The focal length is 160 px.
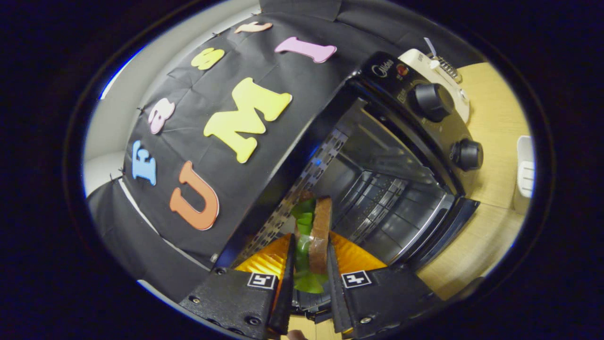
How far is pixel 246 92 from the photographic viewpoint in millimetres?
540

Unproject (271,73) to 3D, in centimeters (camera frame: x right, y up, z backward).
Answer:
(-14.0, 50.2, -52.7)

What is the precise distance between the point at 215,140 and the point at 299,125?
37.0 cm

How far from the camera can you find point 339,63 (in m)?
0.505

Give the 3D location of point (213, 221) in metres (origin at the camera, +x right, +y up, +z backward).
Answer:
(-0.402, -0.241, -0.559)

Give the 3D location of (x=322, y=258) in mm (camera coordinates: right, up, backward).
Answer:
(16, -76, -102)

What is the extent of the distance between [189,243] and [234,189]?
0.420 meters

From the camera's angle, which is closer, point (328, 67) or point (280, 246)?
point (280, 246)

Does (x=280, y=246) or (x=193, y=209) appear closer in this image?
(x=280, y=246)

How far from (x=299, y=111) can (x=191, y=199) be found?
0.650m

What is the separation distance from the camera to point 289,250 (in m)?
0.106

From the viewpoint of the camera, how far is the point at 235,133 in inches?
21.99

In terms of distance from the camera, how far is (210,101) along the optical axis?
0.542 meters

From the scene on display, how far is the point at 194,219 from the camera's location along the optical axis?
54.5 cm

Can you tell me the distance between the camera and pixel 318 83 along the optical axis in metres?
0.525

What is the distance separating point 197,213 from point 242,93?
25.56 inches

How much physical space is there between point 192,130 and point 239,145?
0.293m

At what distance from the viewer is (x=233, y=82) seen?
534 mm

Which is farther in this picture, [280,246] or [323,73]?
[323,73]

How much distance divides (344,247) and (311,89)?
625 millimetres

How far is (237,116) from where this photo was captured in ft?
1.811
